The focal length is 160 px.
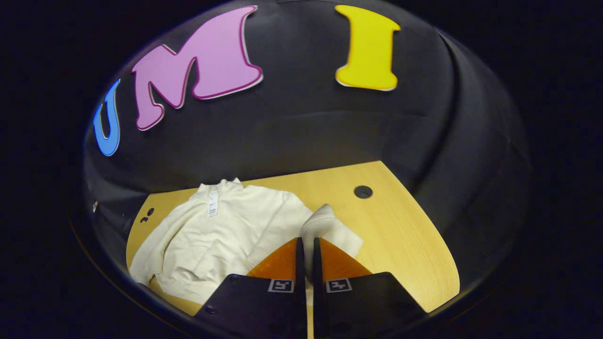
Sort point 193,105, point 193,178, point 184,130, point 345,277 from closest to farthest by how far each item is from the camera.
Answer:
point 345,277 → point 193,105 → point 184,130 → point 193,178

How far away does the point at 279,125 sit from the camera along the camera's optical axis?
329 mm

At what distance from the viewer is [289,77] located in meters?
0.243

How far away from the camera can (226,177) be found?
1.465 ft

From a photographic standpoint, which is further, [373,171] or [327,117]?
[373,171]

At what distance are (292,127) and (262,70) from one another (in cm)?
16.9

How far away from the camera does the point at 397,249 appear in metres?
0.234

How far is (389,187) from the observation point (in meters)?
0.388

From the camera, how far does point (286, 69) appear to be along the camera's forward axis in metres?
0.228

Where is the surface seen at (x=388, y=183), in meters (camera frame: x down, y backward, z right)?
(0.035, -0.400, 0.258)

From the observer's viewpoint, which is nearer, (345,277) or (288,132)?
(345,277)

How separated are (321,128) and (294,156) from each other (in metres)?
0.117

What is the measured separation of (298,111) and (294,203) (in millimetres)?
255

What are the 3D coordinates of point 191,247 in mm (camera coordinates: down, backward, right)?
(207, -251, -275)

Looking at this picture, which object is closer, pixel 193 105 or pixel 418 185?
pixel 193 105

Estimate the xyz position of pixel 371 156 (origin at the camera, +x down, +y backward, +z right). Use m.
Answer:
(-0.063, -0.454, 0.224)

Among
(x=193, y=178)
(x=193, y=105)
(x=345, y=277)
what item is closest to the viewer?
(x=345, y=277)

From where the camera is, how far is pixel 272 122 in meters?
0.320

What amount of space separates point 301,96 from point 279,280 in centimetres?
33.5

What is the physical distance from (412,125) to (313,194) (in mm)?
400

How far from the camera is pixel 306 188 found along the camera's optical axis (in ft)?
1.412

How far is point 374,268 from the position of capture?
0.696 ft

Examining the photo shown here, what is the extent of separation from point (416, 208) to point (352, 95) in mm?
361
